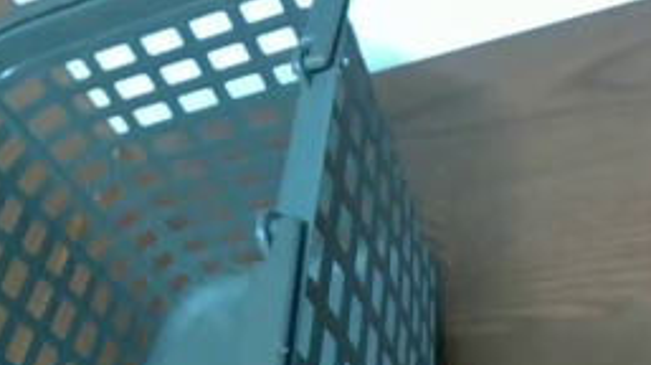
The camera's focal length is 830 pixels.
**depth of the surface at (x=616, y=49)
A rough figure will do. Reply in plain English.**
Roughly 71 centimetres from the viewpoint.

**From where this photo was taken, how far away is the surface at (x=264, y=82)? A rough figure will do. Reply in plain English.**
The depth is 54 centimetres.

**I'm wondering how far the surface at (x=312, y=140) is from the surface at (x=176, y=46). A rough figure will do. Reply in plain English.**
I'd say 24 centimetres.

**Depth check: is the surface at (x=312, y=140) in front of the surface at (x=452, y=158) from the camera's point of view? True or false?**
true

